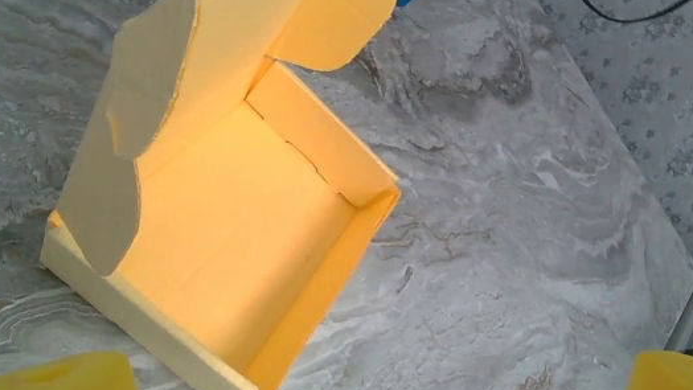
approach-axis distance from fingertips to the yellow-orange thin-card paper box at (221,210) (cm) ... 17.4
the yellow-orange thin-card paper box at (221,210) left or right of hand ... left
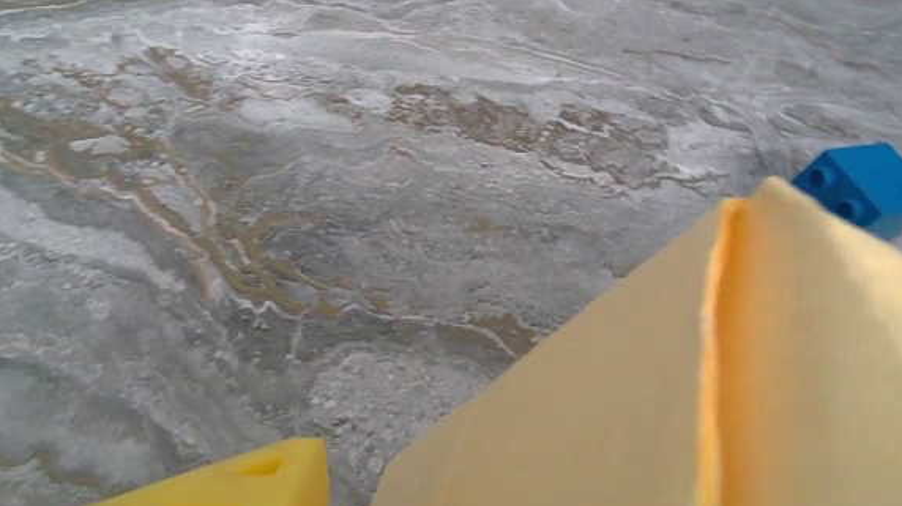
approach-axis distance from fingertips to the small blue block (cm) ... 14.3
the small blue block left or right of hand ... right
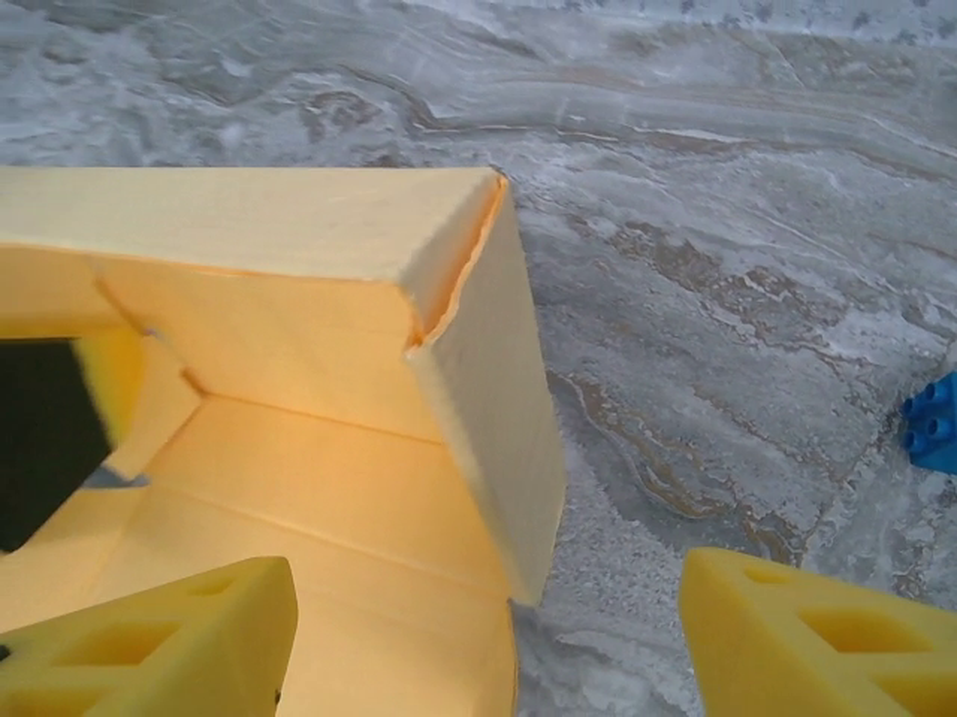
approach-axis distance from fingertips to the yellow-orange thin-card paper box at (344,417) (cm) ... 9.9
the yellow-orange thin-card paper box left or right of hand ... left
